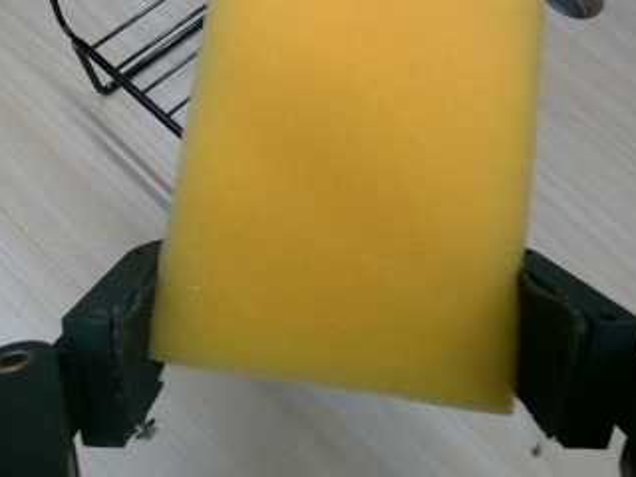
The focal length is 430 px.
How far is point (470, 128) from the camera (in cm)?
8.0
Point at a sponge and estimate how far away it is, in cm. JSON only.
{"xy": [344, 243], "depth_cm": 7.9}
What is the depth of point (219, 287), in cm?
8.0
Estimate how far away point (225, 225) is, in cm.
8.0
